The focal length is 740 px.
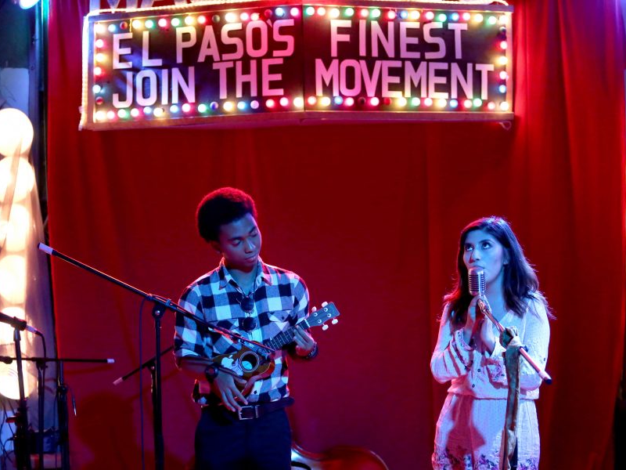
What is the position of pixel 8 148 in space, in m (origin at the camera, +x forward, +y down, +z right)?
(4.69, -0.55, -1.92)

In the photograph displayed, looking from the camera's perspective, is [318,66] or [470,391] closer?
[470,391]

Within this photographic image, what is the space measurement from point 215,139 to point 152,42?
708 millimetres

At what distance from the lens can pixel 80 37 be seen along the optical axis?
187 inches

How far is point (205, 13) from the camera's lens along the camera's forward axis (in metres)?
4.52

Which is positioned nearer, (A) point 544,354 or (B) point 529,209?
(A) point 544,354

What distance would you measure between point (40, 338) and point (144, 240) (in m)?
0.94

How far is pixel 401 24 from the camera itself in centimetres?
451

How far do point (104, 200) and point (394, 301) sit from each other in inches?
77.2

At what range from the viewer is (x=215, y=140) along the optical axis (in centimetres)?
478

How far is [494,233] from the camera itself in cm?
297

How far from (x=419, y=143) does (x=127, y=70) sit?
187cm

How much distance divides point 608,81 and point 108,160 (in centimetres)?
316

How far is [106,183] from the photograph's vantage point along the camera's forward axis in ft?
15.6

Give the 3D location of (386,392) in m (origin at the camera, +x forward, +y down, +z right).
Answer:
(4.69, 1.00, 0.47)

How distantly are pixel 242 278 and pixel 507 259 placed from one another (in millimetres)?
1118

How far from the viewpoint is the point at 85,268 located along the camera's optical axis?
121 inches

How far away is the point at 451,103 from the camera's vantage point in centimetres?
451

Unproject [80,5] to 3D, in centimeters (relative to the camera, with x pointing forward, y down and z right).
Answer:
(474, -146, -149)

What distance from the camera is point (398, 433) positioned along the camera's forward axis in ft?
15.4

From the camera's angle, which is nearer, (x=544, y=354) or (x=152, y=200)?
(x=544, y=354)
